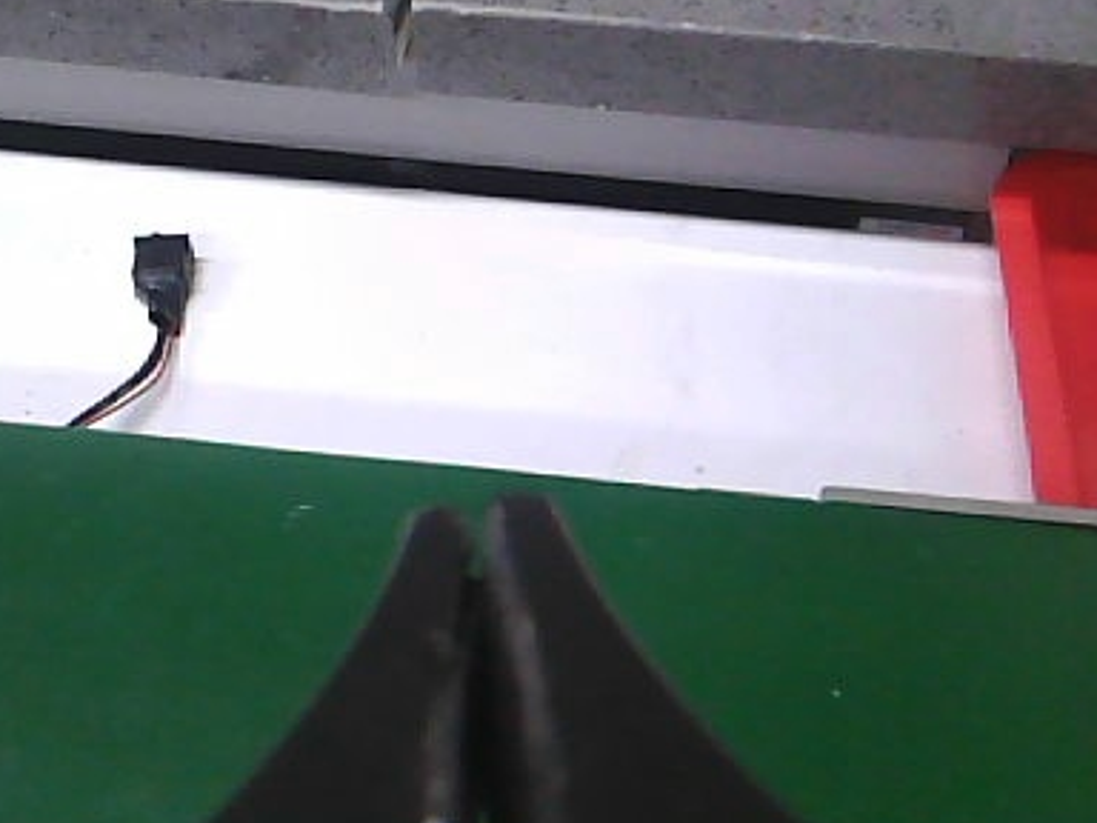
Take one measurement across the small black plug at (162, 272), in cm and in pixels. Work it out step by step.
Physical size: about 3.6 cm
Endpoints: (162, 235), (162, 327)
Apparent size = 327 - 235 = 92 px
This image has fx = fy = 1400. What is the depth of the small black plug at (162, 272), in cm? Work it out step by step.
Distance = focal length * physical size / apparent size = 1400 * 3.6 / 92 = 54.8 cm
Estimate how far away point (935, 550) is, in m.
0.36
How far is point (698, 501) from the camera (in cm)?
37.2
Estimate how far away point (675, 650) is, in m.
0.34
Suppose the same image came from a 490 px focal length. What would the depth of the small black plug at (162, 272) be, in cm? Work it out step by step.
Distance = focal length * physical size / apparent size = 490 * 3.6 / 92 = 19.2 cm
